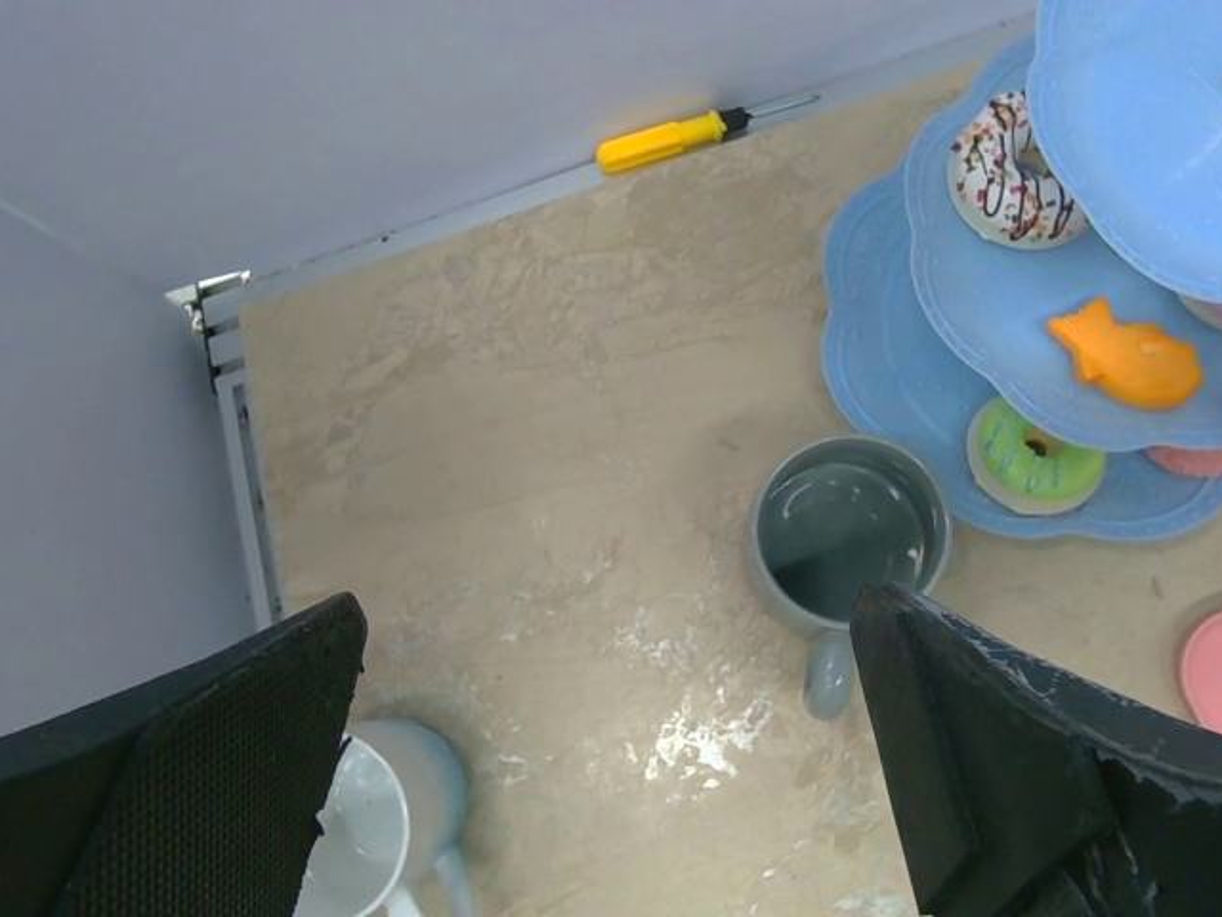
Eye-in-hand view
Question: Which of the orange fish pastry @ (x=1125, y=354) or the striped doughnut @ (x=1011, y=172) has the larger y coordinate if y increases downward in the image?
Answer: the orange fish pastry

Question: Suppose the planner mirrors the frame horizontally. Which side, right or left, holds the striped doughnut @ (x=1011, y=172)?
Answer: left

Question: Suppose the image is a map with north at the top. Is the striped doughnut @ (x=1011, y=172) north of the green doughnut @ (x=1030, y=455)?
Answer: yes

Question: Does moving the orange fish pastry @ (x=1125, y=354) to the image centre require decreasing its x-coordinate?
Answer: yes

